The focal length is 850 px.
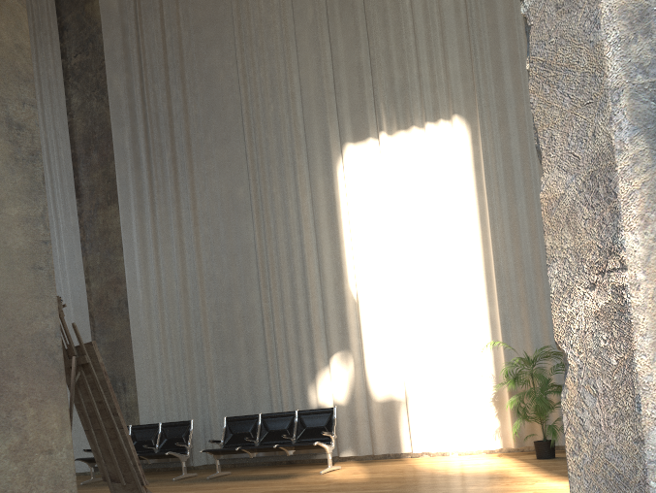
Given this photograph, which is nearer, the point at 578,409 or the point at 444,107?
the point at 578,409

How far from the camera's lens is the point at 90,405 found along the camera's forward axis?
17.8ft

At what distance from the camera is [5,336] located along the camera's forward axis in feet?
14.9

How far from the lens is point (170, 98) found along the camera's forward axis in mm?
13899

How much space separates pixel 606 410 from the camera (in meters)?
1.83

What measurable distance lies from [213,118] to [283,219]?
1.99 meters

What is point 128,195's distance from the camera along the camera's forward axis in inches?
557

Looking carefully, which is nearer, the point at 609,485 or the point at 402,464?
the point at 609,485

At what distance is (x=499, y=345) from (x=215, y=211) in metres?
4.87

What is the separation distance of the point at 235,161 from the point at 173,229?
4.86 feet

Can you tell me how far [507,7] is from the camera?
1148 cm

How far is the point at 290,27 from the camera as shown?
1301 centimetres

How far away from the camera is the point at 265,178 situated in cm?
1293

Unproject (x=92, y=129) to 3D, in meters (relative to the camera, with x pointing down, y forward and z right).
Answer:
(-1.95, 14.81, -3.99)

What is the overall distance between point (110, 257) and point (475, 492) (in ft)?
28.5

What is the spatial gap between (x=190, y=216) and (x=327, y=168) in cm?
241

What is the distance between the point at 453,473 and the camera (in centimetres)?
932

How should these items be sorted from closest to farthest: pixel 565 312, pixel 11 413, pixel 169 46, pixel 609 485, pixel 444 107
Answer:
1. pixel 609 485
2. pixel 565 312
3. pixel 11 413
4. pixel 444 107
5. pixel 169 46

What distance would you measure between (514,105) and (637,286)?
988 centimetres

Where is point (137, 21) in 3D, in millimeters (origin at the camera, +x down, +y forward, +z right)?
(-3529, 14311, -3063)

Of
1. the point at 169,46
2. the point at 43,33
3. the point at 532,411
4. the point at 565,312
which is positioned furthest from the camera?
the point at 43,33

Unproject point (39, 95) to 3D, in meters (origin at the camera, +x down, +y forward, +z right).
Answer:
(-2.57, 15.18, -5.00)

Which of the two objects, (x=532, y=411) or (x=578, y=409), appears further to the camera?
(x=532, y=411)
